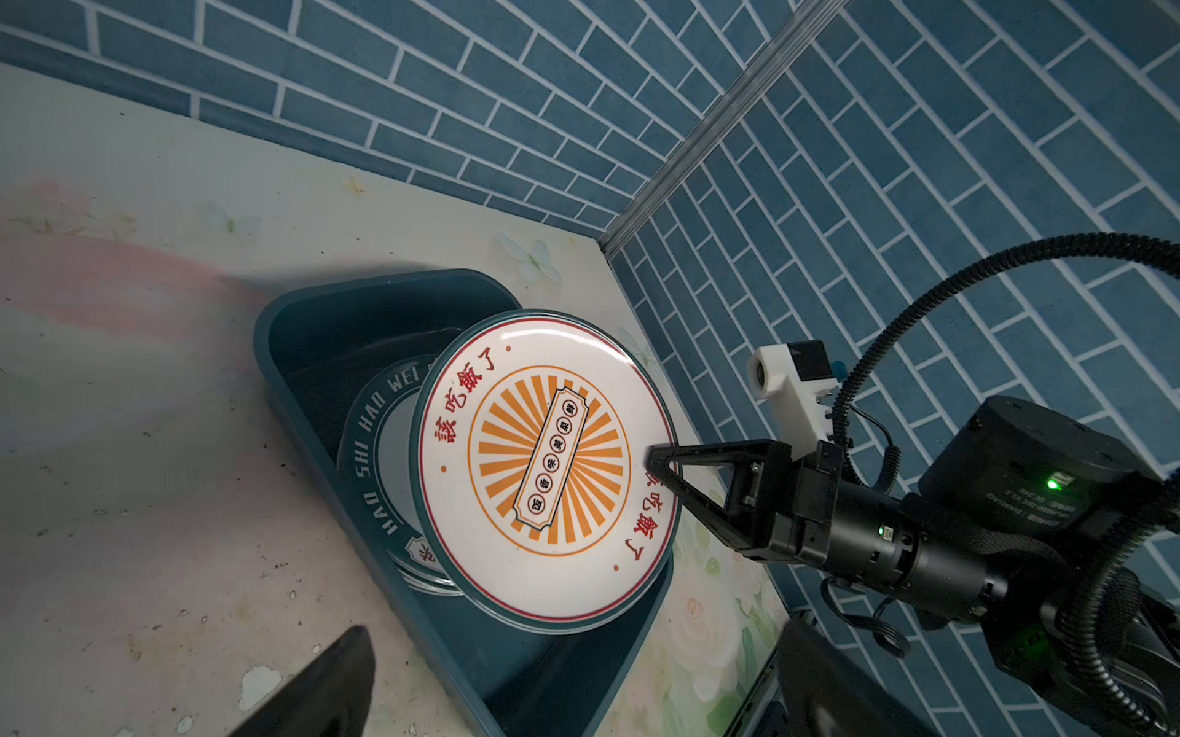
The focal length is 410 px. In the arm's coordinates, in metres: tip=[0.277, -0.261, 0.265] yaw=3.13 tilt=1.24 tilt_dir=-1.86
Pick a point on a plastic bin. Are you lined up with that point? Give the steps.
Plastic bin: pixel (526, 684)
Going straight down, the gripper lands at: (303, 719)
Offset right in the picture ≈ 0.154 m
Offset up in the picture ≈ 0.026 m
Picture right, in the arm's axes = (cos(yaw), sin(yaw)) = (cos(3.13), sin(3.13)) = (-1.000, 0.012)
Picture up, in the arm's axes = (-sin(yaw), cos(yaw)) = (-0.012, -1.000)
Move = offset right * picture right + offset up * picture up = 0.154 * (-1.000, 0.012) + 0.026 * (-0.012, -1.000) = (-0.154, -0.024) m
Target = tip + move = (0.277, -0.261) + (-0.154, -0.024) = (0.123, -0.285) m
Length of the move = sqrt((-0.154)^2 + (-0.024)^2) = 0.156 m
Lined up (within 0.02 m)? 0.156 >= 0.02, so no
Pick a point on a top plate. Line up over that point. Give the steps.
Top plate: pixel (547, 515)
Going straight down, the gripper lands at: (303, 719)
Offset right in the picture ≈ 0.065 m
Offset up in the picture ≈ 0.085 m
Picture right, in the arm's axes = (cos(yaw), sin(yaw)) = (cos(3.13), sin(3.13)) = (-1.000, 0.012)
Picture up, in the arm's axes = (-sin(yaw), cos(yaw)) = (-0.012, -1.000)
Move = offset right * picture right + offset up * picture up = 0.065 * (-1.000, 0.012) + 0.085 * (-0.012, -1.000) = (-0.066, -0.084) m
Target = tip + move = (0.277, -0.261) + (-0.066, -0.084) = (0.211, -0.345) m
Length of the move = sqrt((-0.066)^2 + (-0.084)^2) = 0.107 m
Lined up before the move (within 0.02 m)? 0.107 >= 0.02, so no
